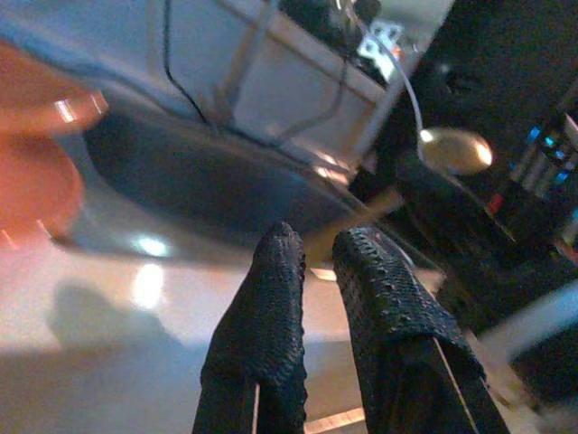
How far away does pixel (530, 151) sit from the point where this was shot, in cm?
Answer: 57.3 cm
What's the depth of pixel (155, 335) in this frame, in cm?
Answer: 17.2 cm
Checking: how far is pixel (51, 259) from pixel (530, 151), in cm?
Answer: 64.5 cm
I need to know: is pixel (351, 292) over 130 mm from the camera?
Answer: no
